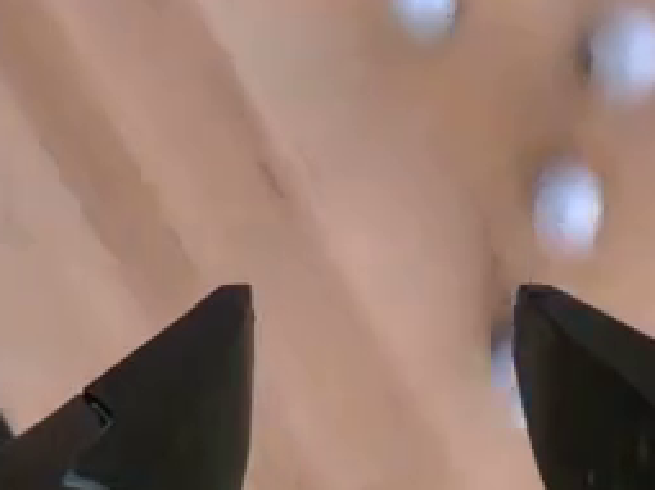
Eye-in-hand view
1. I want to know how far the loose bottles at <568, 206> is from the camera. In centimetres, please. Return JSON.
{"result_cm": 21.5}
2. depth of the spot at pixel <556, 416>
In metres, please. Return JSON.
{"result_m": 0.100}
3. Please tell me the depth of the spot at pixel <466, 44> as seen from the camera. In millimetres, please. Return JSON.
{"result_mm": 250}
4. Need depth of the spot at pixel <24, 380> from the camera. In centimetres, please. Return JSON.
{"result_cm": 30.2}
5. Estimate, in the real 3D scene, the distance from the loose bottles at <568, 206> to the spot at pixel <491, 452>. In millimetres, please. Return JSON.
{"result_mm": 100}
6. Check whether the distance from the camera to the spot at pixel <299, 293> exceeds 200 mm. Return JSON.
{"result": true}
